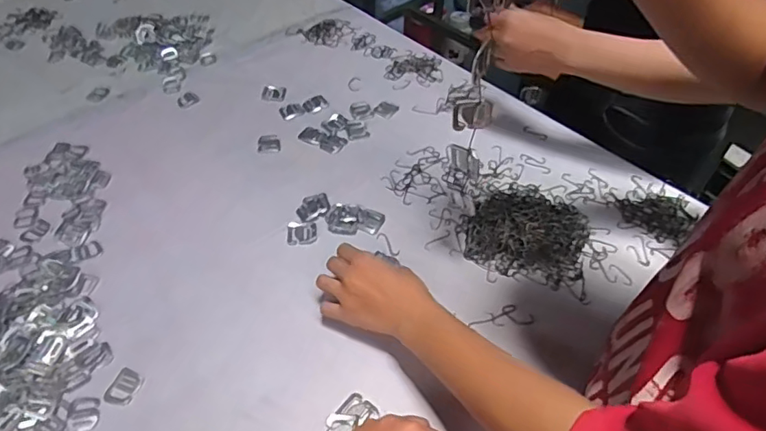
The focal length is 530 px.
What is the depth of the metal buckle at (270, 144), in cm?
74.6
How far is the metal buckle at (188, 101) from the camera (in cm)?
81.6
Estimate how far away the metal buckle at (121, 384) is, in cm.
50.5
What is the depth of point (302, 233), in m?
0.636
